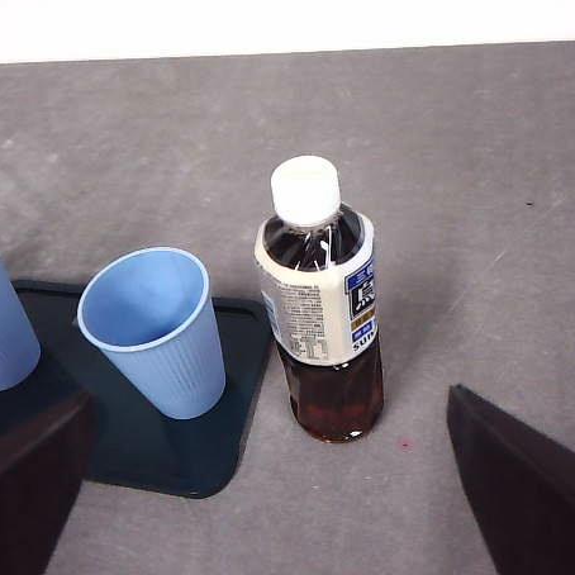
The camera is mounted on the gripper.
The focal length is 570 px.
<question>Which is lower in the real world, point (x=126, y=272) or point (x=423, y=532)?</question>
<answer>point (x=423, y=532)</answer>
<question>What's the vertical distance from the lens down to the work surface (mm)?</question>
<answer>369 millimetres</answer>
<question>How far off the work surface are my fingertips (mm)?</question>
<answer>258 millimetres</answer>
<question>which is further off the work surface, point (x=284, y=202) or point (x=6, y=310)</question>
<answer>point (x=284, y=202)</answer>
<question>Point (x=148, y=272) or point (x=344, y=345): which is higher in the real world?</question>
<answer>point (x=344, y=345)</answer>
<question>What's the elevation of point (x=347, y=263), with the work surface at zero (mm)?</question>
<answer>168 millimetres</answer>
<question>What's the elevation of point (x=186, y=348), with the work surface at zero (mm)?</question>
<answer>89 millimetres</answer>
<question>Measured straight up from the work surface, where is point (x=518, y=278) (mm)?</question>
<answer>0 millimetres</answer>
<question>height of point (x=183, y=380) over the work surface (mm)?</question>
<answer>58 millimetres</answer>
